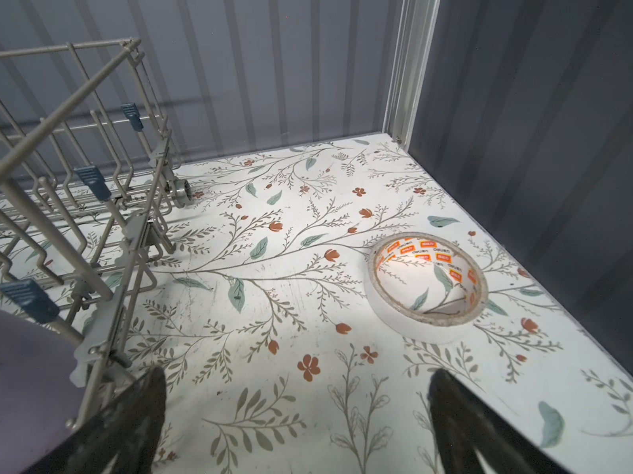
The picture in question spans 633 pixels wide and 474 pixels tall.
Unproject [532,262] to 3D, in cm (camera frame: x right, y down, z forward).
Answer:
(23.0, 2.5, 30.4)

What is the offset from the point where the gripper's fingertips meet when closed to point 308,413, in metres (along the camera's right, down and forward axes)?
(0.002, 0.061, 0.084)

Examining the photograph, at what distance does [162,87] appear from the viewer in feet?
1.19

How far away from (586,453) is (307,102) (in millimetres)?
451

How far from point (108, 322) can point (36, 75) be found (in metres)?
0.40

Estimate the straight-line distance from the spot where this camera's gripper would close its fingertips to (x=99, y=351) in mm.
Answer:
97

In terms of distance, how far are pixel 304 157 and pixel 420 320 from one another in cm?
28.4

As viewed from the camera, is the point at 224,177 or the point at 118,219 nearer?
the point at 118,219

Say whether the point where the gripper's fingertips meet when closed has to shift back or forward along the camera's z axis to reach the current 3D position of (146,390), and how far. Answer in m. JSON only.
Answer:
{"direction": "back", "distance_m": 0.019}

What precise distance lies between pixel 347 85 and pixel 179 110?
0.27m

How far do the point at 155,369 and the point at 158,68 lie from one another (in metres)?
0.40

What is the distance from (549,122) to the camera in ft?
0.85

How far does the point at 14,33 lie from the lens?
28.5cm

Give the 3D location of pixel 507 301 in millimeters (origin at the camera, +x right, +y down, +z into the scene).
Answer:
(159, 50, 236)

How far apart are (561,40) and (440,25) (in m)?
0.17

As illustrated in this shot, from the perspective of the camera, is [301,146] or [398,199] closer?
[398,199]

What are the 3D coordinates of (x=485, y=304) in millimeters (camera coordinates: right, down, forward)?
(123, 46, 206)

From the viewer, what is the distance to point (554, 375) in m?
0.20

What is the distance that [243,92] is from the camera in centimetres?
39.5

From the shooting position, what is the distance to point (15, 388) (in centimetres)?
10.3

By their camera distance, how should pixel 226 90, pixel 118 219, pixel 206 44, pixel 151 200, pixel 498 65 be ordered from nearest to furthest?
pixel 118 219 → pixel 151 200 → pixel 498 65 → pixel 206 44 → pixel 226 90

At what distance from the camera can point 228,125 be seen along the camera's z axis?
419 mm

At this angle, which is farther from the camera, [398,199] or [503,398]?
[398,199]

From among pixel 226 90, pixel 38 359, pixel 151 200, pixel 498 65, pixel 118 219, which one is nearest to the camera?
pixel 38 359

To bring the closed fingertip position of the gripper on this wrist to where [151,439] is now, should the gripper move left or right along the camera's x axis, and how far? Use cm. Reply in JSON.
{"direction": "left", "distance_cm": 4.3}

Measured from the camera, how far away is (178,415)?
176 millimetres

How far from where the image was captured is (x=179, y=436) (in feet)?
0.55
